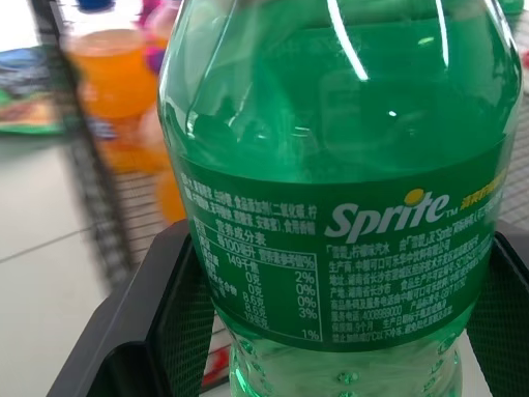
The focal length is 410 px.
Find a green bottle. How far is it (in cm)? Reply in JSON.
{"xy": [349, 285], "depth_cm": 5.8}
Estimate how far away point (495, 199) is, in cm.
6.3
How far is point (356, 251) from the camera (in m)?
0.055
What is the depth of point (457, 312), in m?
0.068
